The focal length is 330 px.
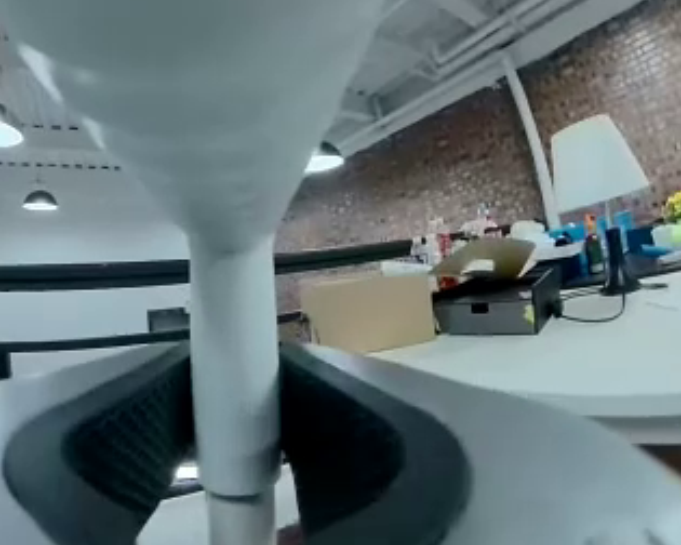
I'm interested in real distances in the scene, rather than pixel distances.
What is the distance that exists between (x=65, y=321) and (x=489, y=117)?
6.451 m

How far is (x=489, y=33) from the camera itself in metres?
2.438

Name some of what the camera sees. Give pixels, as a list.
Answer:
- white shaft [228,351]

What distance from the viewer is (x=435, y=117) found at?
140.04 inches

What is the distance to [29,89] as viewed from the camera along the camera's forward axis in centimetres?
205.1

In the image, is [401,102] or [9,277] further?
[401,102]

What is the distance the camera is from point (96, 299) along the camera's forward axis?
4.573m

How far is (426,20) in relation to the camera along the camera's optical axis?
262.4 centimetres

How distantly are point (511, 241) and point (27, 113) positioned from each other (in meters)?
4.781

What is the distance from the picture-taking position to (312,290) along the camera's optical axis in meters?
0.618

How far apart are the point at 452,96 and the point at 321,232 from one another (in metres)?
2.869

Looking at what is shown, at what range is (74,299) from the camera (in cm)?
428.7

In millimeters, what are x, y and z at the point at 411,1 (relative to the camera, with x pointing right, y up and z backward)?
(791, 2283, -2311)

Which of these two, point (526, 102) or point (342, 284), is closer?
point (342, 284)

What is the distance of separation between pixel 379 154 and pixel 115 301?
490.0 centimetres

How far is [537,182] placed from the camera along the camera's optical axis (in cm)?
294.6

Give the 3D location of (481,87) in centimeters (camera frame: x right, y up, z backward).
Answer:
(156.0, 178.5, -306.1)

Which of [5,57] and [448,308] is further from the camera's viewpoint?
[5,57]
